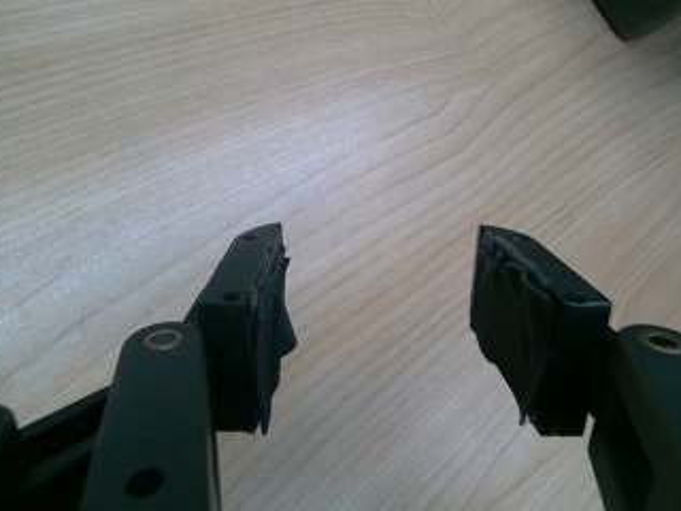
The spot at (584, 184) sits 8.7 in from the camera.
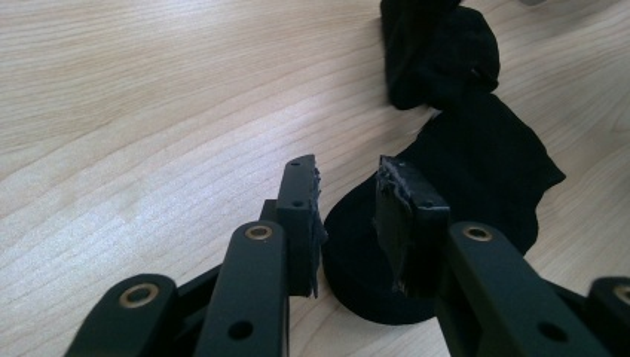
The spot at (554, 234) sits 7.5 in from the camera.
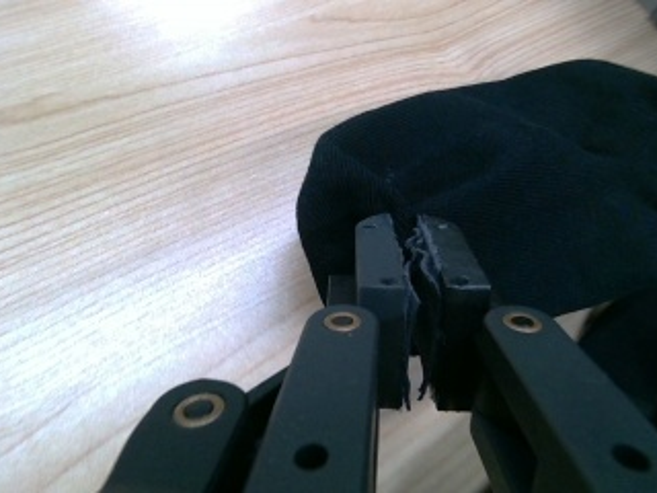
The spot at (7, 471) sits 4.6 in from the camera.
